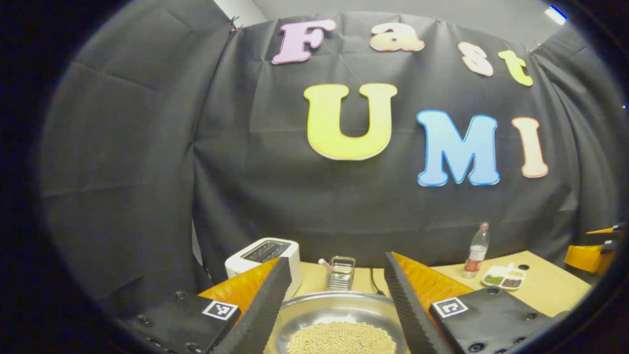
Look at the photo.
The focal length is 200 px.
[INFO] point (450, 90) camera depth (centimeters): 62.6
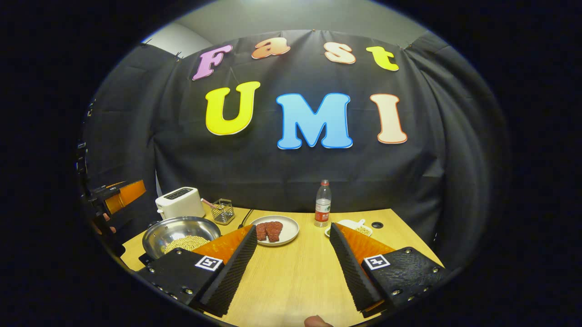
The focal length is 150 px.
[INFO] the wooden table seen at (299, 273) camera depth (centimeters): 30.6
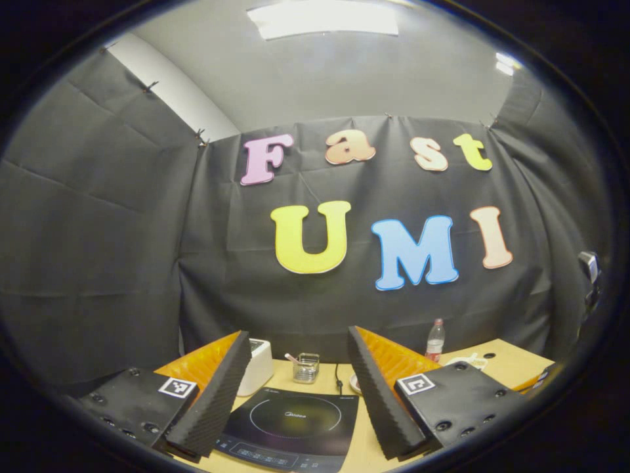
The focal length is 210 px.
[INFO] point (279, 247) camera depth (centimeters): 91.5
